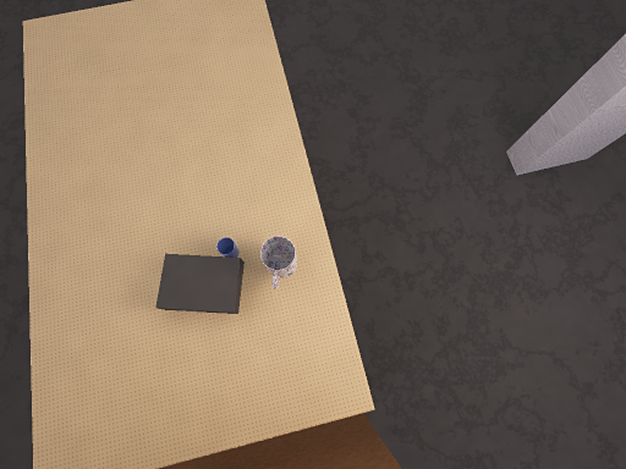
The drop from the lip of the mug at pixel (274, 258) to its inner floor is 11.5 cm.
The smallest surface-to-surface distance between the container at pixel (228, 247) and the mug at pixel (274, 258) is 7.9 cm.
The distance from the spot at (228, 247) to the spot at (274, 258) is 13.8 cm.
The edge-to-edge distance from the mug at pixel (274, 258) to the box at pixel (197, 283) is 6.2 cm.
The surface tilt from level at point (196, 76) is 0 deg.
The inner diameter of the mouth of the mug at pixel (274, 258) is 8.6 cm.
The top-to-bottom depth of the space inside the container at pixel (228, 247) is 7.1 cm.
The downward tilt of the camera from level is 74 deg.
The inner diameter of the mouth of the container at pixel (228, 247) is 4.6 cm.
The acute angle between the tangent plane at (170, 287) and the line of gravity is 90 deg.
